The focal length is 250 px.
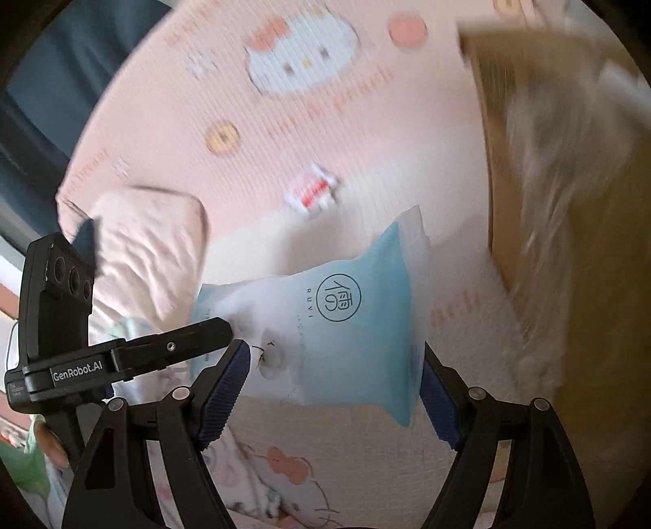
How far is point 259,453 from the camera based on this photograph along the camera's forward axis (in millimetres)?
237

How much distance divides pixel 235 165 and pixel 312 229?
7.52 inches

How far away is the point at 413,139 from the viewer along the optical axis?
33.5 cm

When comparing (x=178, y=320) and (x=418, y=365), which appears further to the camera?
(x=178, y=320)

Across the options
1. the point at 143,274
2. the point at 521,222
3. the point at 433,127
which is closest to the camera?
the point at 521,222

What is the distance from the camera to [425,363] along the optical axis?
9.3 centimetres

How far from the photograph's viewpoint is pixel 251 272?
394 millimetres

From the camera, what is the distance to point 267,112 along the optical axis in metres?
0.34

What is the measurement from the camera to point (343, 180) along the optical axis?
14.67 inches

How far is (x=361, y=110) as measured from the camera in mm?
332

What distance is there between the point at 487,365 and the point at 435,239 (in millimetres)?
149

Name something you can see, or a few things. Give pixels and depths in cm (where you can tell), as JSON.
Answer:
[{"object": "brown cardboard box", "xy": [529, 163]}, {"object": "crumpled pale pink pillow", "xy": [151, 244], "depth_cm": 40.9}]

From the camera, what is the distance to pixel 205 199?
45.0cm

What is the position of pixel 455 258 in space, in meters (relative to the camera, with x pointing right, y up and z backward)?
(0.144, 0.017, -0.242)

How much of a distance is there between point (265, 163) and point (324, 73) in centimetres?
18.2

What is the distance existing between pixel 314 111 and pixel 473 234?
0.29 meters

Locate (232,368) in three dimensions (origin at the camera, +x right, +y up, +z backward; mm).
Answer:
(-35, -38, -93)

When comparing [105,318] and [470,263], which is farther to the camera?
[105,318]
